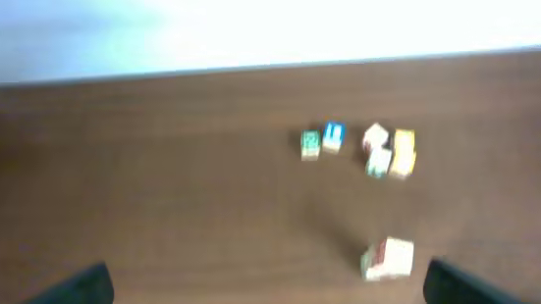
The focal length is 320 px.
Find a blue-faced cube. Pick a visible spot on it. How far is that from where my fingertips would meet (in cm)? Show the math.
Where the fingertips would meet: at (267, 278), depth ≈ 9.5 cm
Blue-faced cube: at (334, 128), depth ≈ 53.7 cm
Forward = object depth - fingertip depth = 53.7 - 9.5 = 44.2 cm
Right of the fingertips ≈ 10.8 cm
Down from the fingertips ≈ -9.5 cm
Total distance = √(forward² + right² + down²) = √(44.2² + 10.8² + (-9.5)²) = 46.5 cm
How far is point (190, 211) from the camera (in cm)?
51.8
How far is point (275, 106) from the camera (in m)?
0.60
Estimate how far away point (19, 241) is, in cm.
50.7
